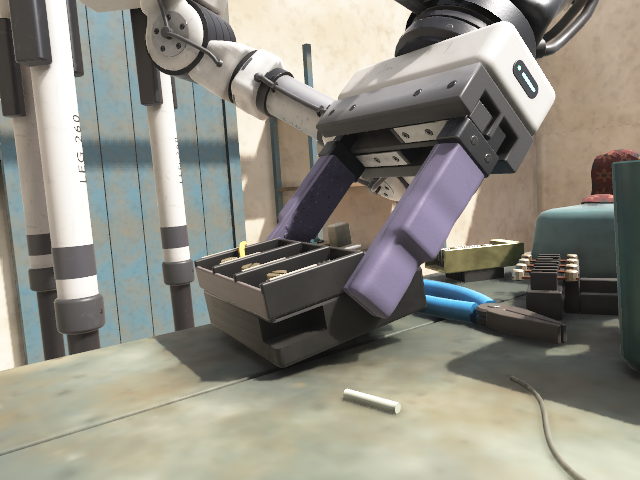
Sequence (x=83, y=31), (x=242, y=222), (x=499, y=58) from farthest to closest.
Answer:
(x=242, y=222) → (x=83, y=31) → (x=499, y=58)

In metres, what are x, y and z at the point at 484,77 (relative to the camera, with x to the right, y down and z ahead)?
(0.066, -0.066, 0.207)

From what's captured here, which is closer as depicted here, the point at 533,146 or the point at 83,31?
the point at 83,31

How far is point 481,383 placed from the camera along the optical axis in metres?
0.175

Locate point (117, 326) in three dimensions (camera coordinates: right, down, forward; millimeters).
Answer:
(-869, 371, 2202)

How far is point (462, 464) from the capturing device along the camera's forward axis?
12.6 cm

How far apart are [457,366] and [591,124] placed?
430.9 cm

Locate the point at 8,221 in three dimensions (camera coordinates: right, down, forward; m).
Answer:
(-1.198, -0.071, 1.972)

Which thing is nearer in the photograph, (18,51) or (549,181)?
(18,51)

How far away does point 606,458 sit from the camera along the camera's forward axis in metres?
0.125

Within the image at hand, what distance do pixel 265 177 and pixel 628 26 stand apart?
289.1 cm

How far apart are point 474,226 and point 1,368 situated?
3.041m

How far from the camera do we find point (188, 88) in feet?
7.721

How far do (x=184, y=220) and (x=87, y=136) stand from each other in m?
1.393

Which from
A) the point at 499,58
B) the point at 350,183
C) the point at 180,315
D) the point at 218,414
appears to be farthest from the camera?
the point at 180,315

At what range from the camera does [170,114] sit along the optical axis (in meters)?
0.929

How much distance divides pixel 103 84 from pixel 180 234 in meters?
1.487

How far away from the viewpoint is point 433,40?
0.808 feet

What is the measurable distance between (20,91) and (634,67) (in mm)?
3971

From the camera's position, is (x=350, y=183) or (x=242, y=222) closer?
(x=350, y=183)

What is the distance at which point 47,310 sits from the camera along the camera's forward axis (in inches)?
39.02

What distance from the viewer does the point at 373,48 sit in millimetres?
3103

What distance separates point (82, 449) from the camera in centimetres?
14.6
